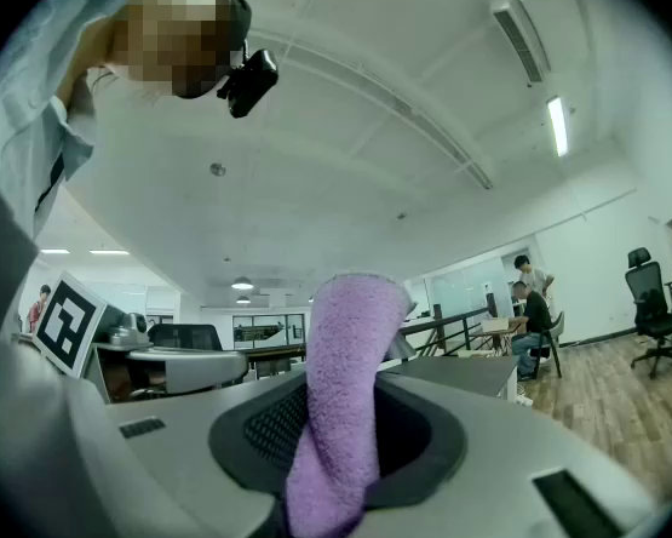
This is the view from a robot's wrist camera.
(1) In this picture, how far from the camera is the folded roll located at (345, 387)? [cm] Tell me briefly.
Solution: The folded roll located at (345, 387) has a depth from the camera of 7.7cm.
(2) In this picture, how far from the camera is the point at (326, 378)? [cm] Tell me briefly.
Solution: The point at (326, 378) has a depth from the camera of 7.9cm.
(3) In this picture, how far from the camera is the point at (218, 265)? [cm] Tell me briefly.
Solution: The point at (218, 265) has a depth from the camera of 444.1cm.
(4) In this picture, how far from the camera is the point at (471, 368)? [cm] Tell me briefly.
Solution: The point at (471, 368) has a depth from the camera of 88.8cm.
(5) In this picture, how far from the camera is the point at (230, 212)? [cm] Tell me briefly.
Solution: The point at (230, 212) has a depth from the camera of 308.4cm.
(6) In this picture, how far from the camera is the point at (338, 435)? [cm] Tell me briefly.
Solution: The point at (338, 435) has a depth from the camera of 7.0cm.
